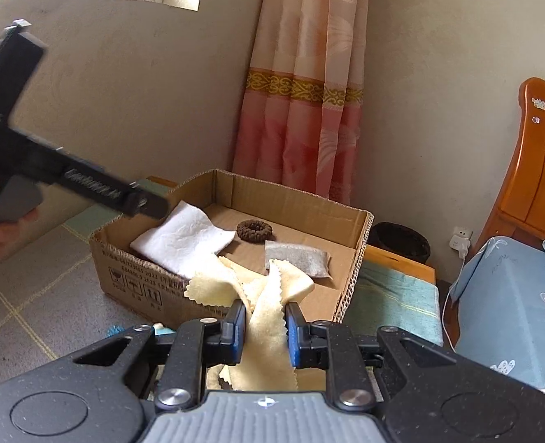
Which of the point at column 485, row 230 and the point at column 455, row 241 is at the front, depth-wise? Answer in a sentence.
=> Of the point at column 485, row 230 and the point at column 455, row 241, the lower depth value goes to the point at column 485, row 230.
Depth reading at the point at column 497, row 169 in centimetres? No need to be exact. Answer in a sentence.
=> The camera is separated from the point at column 497, row 169 by 95 cm.
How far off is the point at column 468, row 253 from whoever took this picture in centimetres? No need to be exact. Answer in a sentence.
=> The estimated depth of the point at column 468, row 253 from the camera is 109 cm.
